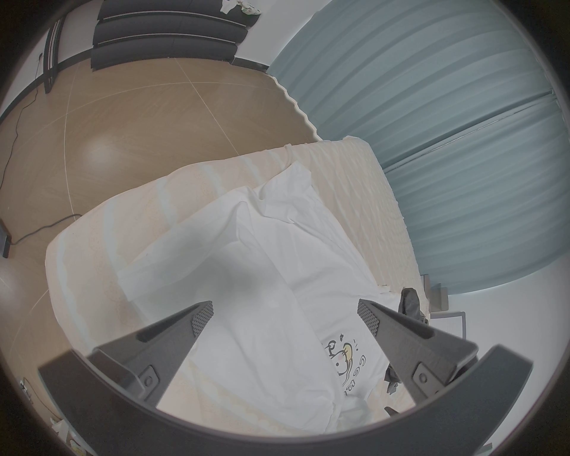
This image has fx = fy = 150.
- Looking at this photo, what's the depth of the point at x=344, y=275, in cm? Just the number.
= 32.8
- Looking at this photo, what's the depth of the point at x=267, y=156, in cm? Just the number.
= 30.8
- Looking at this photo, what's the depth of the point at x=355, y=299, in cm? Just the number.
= 33.3
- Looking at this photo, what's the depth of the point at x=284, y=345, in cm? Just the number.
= 17.9
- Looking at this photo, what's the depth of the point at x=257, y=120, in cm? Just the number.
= 95.3
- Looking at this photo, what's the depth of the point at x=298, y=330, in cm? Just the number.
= 20.3
